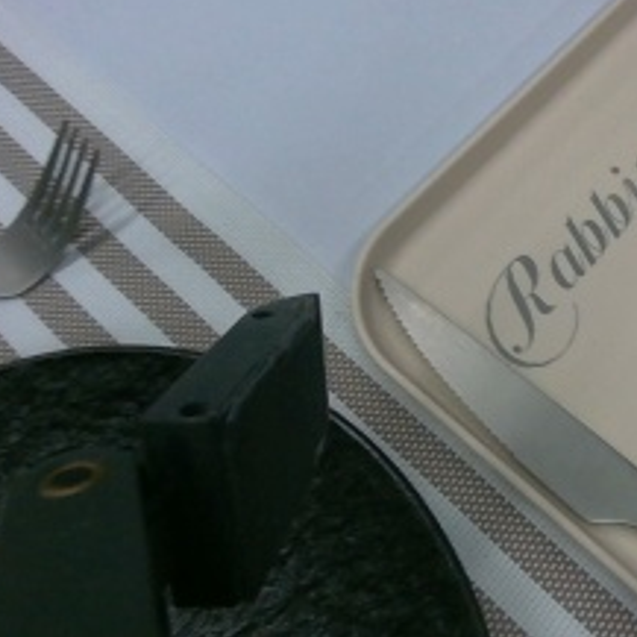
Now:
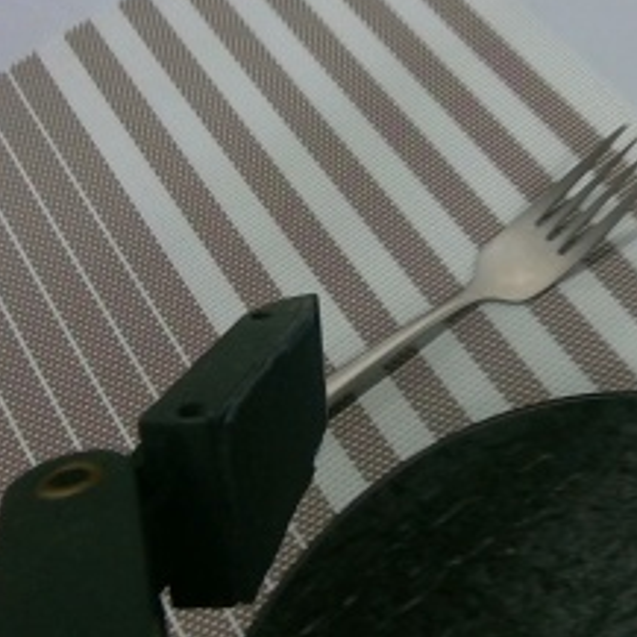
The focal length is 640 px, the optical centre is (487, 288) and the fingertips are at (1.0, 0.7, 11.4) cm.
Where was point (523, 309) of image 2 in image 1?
[18, 302]
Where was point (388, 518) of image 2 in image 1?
out of view
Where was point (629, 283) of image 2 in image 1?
[121, 263]
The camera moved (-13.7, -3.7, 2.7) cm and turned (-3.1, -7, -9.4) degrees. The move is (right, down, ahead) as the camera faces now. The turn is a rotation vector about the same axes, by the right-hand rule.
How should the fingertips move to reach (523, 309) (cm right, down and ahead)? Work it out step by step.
Match in image 1: (18, 302)
Lens distortion: small
Corrected for the turn = (18, 302) rotated by (3.1, 7, 9.4) degrees = (134, 203)
Parallax in x = 134 − 523 = -389 px
Pixels from centre = 134 − 487 = -353 px
Depth = (focal length × move right − pixels from centre × move ahead) / parallax = (640 × (-13.7) − (-353) × 2.7) / (-389) = (-8768 − (-953.1)) / (-389) = -7814.9 / (-389) = 20.1 cm
Right of the camera = (x − centre x) × depth / focal length = (523 − 487) × 20.1 / 640 = 1.1 cm
Down from the camera = (y − centre y) × depth / focal length = (309 − 288) × 20.1 / 640 = 0.7 cm
Offset = (right, down, depth) − fingertips = (1.1, 0.7, 20.1) − (1.0, 0.7, 11.4) = (0.1, 0.0, 8.7) cm
Between the fingers? no
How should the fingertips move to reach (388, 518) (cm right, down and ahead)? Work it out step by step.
Match in image 1: out of view, so can't triangulate
Depth ≈ 15.7 cm
Right of the camera = (x − centre x) × depth / focal length = (388 − 487) × 15.7 / 640 = -2.4 cm
Down from the camera = (y − centre y) × depth / focal length = (518 − 288) × 15.7 / 640 = 5.6 cm
Offset = (right, down, depth) − fingertips = (-2.4, 5.6, 15.7) − (1.0, 0.7, 11.4) = (-3.4, 4.9, 4.3) cm
Between the fingers? no
